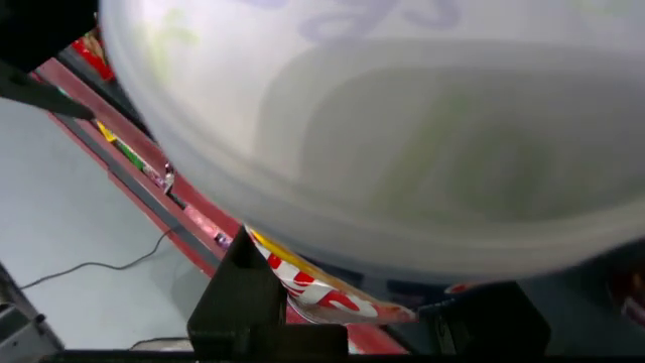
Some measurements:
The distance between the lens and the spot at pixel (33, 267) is 1.2 meters.
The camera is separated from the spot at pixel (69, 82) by 0.5 meters.
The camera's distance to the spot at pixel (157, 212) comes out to 1.2 meters.
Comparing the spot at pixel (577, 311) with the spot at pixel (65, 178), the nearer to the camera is the spot at pixel (577, 311).
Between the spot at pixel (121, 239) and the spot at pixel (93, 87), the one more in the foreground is the spot at pixel (93, 87).
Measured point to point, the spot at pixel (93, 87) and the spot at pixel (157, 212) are 0.9 meters apart.
